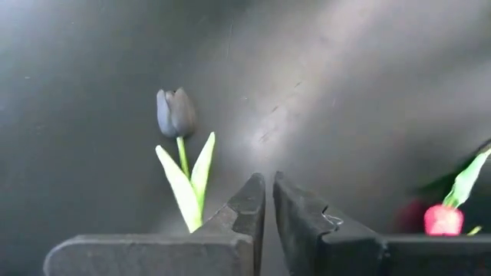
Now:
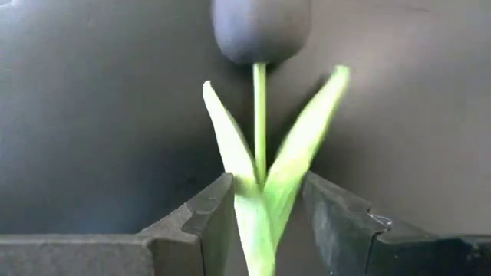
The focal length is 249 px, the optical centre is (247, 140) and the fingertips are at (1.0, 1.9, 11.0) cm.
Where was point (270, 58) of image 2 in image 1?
[184, 134]
